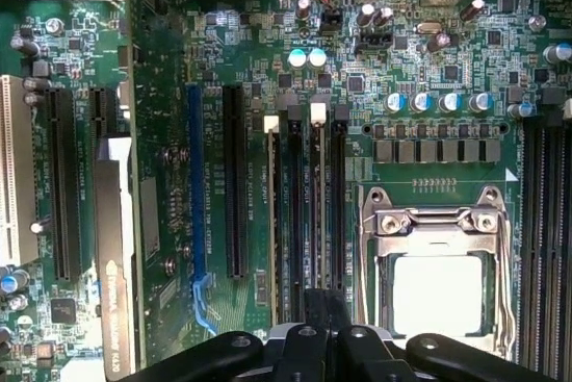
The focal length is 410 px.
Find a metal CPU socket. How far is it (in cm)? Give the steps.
Location: (439, 277)
Edges: (375, 272), (510, 271)
Size in pixels = √((510 − 375)² + (272 − 271)²) = 135 px
Physical size ≈ 6.7 cm
Depth = focal length × physical size ÷ size in pixels = 410 × 6.7 ÷ 135 = 20.3 cm
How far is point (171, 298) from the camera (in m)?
0.156
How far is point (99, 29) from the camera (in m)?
0.192
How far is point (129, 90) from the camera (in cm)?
12.3
